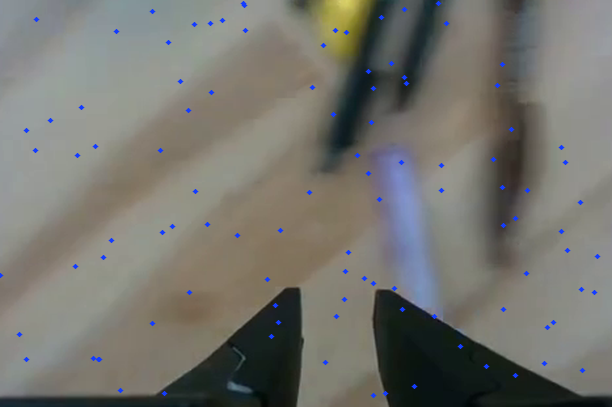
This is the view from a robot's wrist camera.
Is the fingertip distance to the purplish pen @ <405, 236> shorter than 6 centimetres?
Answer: No
